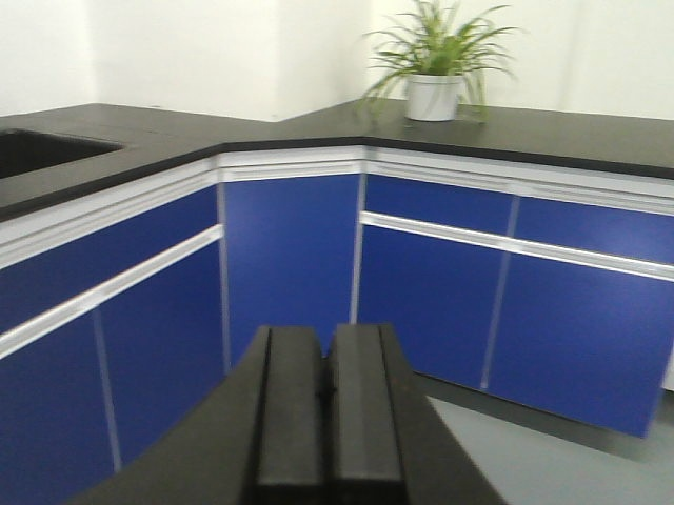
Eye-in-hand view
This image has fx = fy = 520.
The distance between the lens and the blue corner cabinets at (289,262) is 4.6 feet.
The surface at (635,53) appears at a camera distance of 5.3 feet.
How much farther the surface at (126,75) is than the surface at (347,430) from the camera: 5.1 feet.
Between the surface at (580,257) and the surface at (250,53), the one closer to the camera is the surface at (580,257).
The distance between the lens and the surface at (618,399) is 4.2 feet.
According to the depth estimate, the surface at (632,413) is 4.2 feet from the camera.
